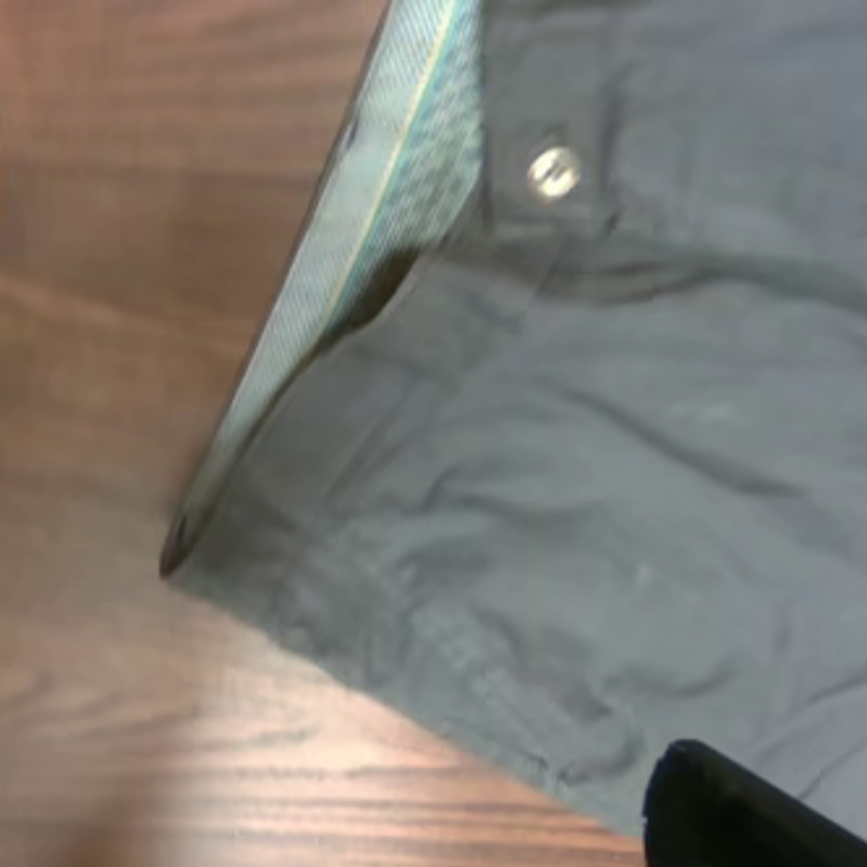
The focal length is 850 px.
> How far apart sideways are the gripper tips and the grey cloth located at (703,484), and in what direction (mm)? Positive means left.
-146
